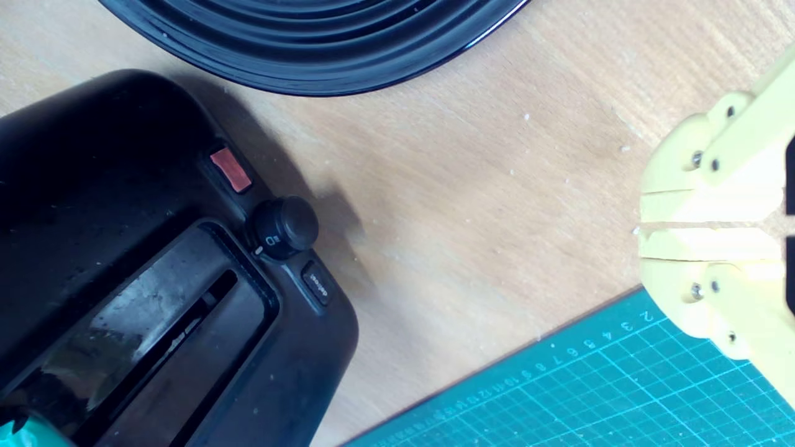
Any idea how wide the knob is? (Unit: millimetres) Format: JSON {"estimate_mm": 36}
